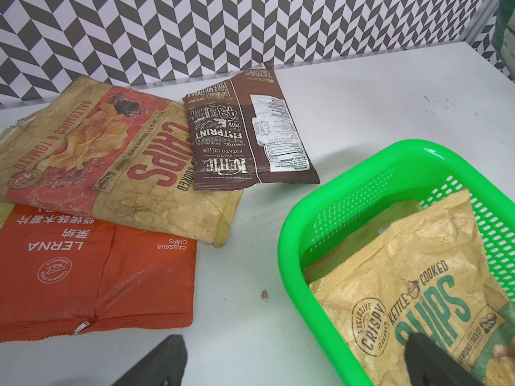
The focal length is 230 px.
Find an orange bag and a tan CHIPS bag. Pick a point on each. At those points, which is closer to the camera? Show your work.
Orange bag: pixel (70, 274), depth ≈ 22.4 cm
Tan CHIPS bag: pixel (96, 158), depth ≈ 27.4 cm
Comparison: 22.4 < 27.4
Closer: orange bag
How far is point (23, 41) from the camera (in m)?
0.304
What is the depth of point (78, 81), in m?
0.339
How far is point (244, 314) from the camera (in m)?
0.254
